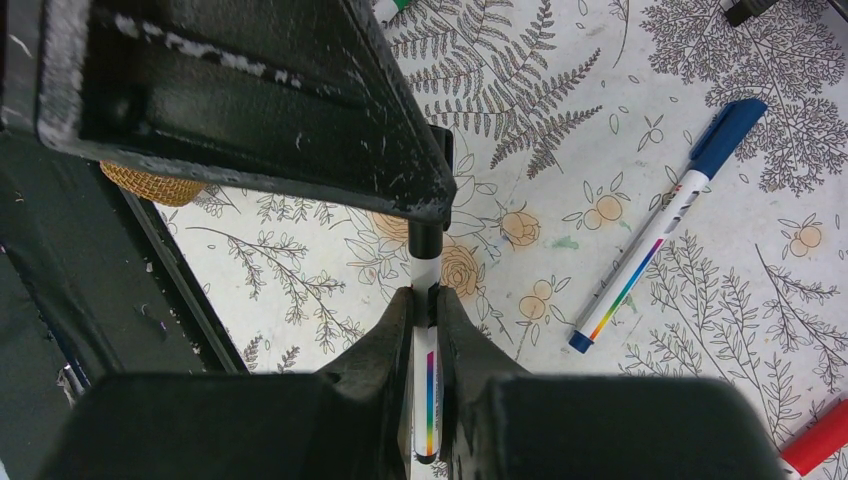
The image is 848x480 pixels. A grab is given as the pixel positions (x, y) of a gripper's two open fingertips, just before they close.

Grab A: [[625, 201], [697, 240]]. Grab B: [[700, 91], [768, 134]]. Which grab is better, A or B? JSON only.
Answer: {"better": "A", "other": "off_balance"}

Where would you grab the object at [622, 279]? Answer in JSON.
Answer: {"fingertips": [[630, 205], [685, 244]]}

